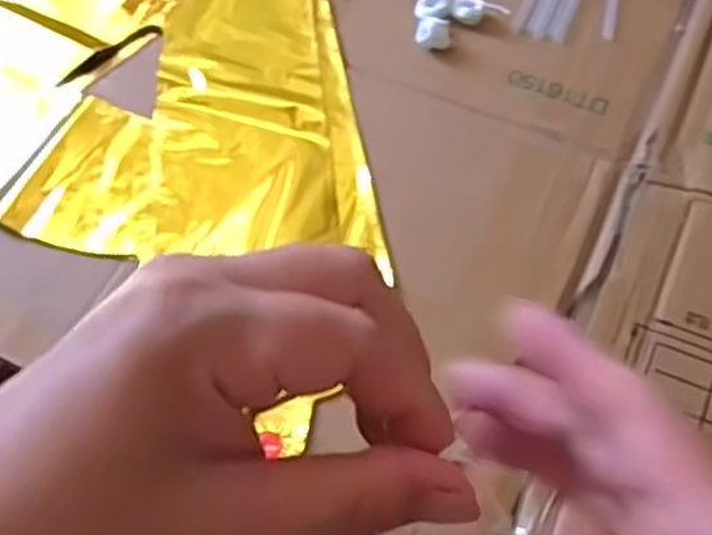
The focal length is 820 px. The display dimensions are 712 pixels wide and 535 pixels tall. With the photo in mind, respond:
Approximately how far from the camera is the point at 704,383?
40.1cm

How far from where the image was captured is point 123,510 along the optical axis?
16.9 cm

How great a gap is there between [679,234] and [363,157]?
18.5 cm

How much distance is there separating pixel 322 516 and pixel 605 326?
0.282 m

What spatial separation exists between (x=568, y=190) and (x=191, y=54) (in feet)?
0.829

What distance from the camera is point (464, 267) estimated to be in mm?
446

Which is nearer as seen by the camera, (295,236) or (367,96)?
(295,236)

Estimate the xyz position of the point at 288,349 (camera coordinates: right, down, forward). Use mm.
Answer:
(-14, 17, 170)

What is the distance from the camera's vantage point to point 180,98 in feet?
1.685

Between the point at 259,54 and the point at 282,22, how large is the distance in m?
0.030

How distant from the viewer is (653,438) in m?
0.179

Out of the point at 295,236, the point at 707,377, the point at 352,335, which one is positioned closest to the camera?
the point at 352,335

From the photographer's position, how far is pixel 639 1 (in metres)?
0.536

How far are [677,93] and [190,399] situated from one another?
0.424m

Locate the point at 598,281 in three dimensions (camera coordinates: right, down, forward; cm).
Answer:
(13.1, 0.8, 43.5)

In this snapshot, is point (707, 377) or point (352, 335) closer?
point (352, 335)

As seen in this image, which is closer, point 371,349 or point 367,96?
point 371,349

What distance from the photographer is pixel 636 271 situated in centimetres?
43.6

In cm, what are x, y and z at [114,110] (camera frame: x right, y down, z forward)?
(-14.7, -9.6, 51.6)

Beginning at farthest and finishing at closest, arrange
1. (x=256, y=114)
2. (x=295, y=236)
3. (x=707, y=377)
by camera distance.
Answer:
(x=256, y=114) → (x=295, y=236) → (x=707, y=377)

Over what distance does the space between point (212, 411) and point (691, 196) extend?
0.367m

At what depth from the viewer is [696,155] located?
469 mm

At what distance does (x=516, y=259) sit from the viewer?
1.465 ft
